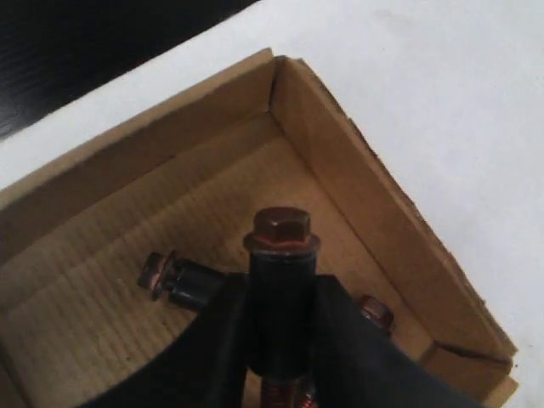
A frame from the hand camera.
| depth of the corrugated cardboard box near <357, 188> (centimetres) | 17.7 |
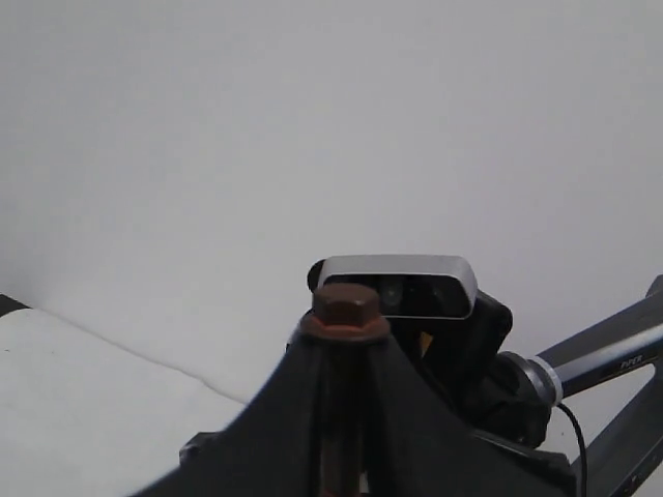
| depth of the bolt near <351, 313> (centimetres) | 10.9 |
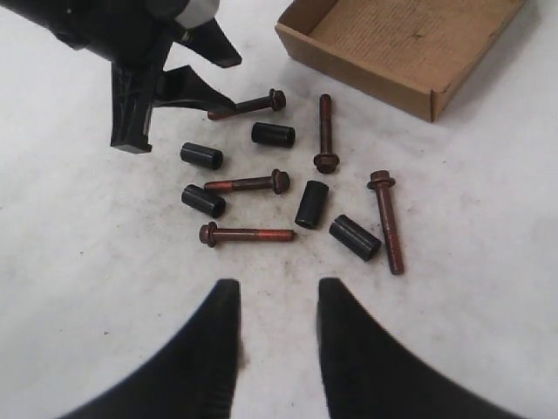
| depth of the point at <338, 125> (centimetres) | 35.5 |
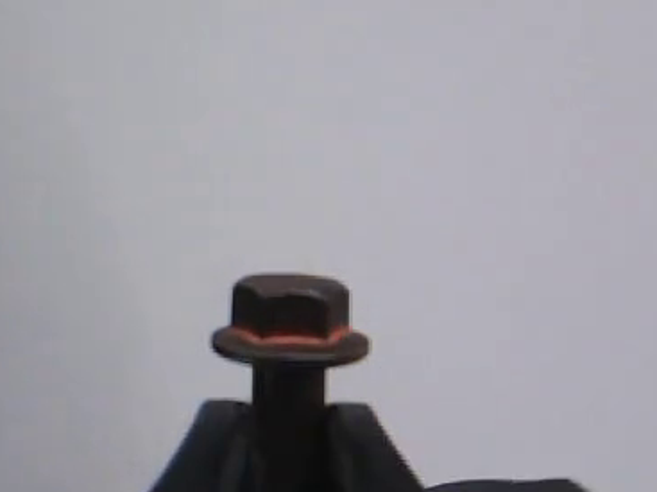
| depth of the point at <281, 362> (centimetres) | 10.2 |
